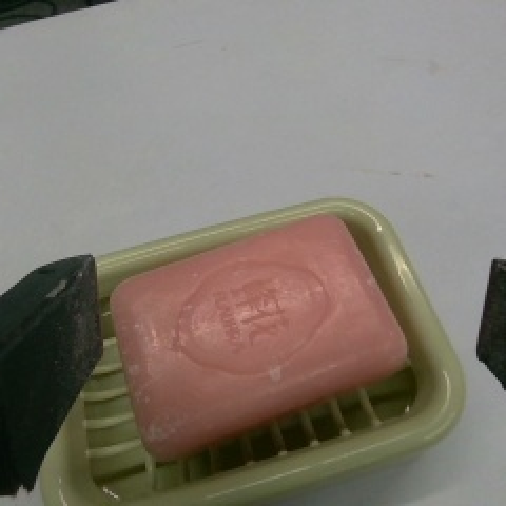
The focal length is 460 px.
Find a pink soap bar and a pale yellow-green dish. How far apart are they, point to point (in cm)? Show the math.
Pink soap bar: at (258, 327), depth ≈ 12.6 cm
Pale yellow-green dish: at (382, 422), depth ≈ 13.0 cm
Offset in the image plane ≈ 4.5 cm
Depth offset = 13.0 - 12.6 = 0.4 cm
Total distance = √(offset in the image plane² + depth offset²) = √(4.5² + 0.4²) = 4.5 cm
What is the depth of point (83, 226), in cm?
19.9
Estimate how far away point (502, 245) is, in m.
0.18
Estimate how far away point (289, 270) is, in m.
0.13
